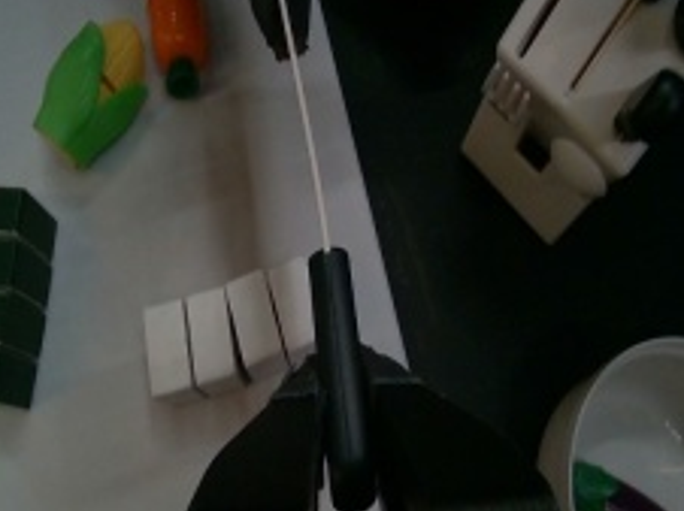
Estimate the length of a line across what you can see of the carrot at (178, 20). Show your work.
True span: about 3.4 cm
Opposite edges: (149, 25), (203, 17)
Span in pixels = sqrt((203 - 149)^2 + (25 - 17)^2) = 55 px
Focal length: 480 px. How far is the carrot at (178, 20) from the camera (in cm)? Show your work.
Depth = focal length * true span / span in pixels = 480 * 3.4 / 55 = 29.7 cm
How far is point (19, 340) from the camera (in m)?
0.264
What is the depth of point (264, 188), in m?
0.304
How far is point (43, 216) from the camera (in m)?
0.285
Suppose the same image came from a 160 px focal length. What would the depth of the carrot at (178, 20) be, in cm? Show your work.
Depth = focal length * true span / span in pixels = 160 * 3.4 / 55 = 9.9 cm
